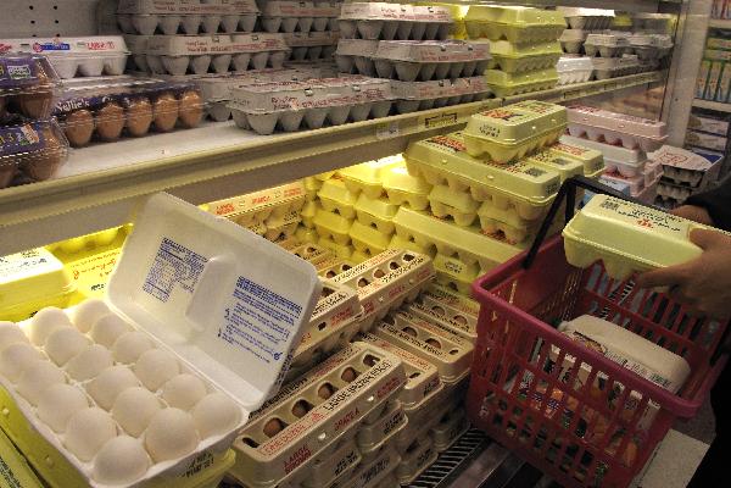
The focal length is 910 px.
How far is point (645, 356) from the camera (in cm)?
111.4
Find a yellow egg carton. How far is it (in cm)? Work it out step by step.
Pixel: (628, 237)
Edge pixels: (563, 233), (730, 234)
Size in the image = sqrt((730 - 563)**2 + (234 - 233)**2) = 167 px
True size ~ 18.6 cm
Distance from the camera = focal length * true size / size in the image = 910 * 18.6 / 167 = 101.4 cm
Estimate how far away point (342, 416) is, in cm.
99.2
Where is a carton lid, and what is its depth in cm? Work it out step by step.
Pixel: (215, 295)
Edge pixels: (134, 229), (290, 356)
Size in the image = sqrt((290 - 134)**2 + (356 - 229)**2) = 201 px
True size ~ 20.0 cm
Distance from the camera = focal length * true size / size in the image = 910 * 20.0 / 201 = 90.5 cm
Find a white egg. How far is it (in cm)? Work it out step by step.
Pixel: (121, 461)
Edge pixels: (93, 473), (145, 452)
Size in the image = sqrt((145 - 93)**2 + (473 - 452)**2) = 56 px
True size ~ 4.8 cm
Distance from the camera = focal length * true size / size in the image = 910 * 4.8 / 56 = 78.0 cm
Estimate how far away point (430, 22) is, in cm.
139.1
